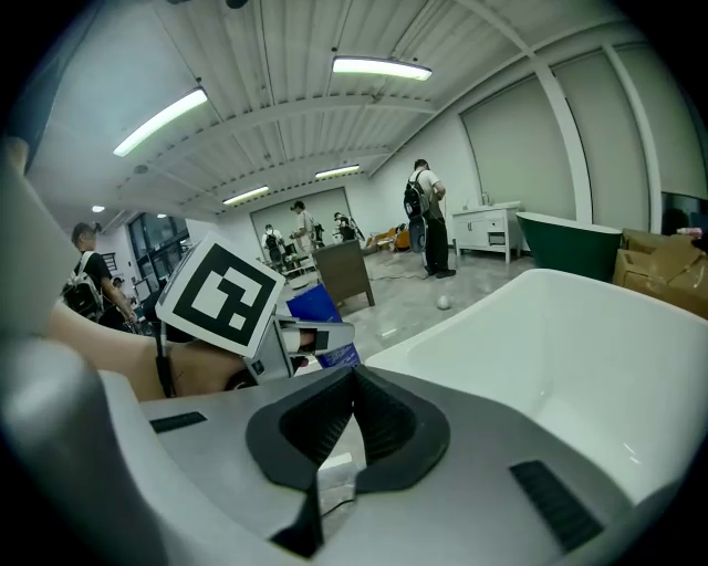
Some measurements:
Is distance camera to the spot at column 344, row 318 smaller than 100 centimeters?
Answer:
No.
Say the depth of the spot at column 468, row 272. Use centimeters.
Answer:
Roughly 191.3 centimeters.
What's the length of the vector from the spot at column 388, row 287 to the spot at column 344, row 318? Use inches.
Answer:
Roughly 31.1 inches.
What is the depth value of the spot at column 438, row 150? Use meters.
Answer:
Roughly 2.563 meters.
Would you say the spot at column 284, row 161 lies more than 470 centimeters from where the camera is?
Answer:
No.
